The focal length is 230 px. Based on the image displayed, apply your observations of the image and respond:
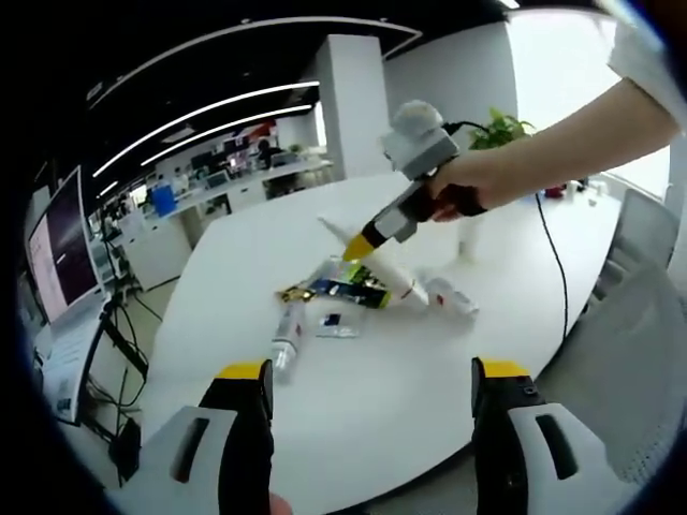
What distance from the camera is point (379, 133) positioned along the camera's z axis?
2.611 meters

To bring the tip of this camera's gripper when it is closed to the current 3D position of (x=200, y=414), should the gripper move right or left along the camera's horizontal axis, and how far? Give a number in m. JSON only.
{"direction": "left", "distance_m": 0.056}

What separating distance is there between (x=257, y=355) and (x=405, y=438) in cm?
21.5

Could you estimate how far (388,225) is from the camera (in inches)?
9.05

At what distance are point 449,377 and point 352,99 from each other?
2.940m

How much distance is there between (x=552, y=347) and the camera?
0.209 metres

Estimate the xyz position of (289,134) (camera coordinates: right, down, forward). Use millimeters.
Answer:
(-1878, -3177, 4672)

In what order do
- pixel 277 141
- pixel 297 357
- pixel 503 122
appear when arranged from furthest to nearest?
pixel 277 141 > pixel 503 122 > pixel 297 357

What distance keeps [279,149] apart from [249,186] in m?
2.122

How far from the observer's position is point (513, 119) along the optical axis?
74.3 cm

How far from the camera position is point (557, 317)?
9.73 inches

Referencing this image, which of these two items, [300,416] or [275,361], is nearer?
[300,416]

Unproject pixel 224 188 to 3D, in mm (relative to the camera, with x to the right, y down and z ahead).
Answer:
(-1662, -898, 2189)

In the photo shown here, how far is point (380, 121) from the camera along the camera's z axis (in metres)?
2.524

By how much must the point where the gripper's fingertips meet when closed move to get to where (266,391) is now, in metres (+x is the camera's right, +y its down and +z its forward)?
(-0.043, 0.007, -0.039)

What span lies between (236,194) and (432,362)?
237.8 cm

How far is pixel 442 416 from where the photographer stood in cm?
18.0

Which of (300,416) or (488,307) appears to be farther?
(488,307)

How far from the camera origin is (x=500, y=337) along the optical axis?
24.8 centimetres

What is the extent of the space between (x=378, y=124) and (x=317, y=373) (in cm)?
301.2

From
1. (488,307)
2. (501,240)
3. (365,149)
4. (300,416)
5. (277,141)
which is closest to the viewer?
(300,416)

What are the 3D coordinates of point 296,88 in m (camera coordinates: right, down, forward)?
(-1.616, -4.104, 3.932)

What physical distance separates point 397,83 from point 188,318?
384.0cm

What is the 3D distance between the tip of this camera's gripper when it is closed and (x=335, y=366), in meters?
0.148

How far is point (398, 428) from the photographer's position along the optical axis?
0.176 m

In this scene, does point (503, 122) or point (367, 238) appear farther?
point (503, 122)

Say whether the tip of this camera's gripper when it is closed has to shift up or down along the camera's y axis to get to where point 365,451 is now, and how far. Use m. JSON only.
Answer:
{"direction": "down", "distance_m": 0.124}
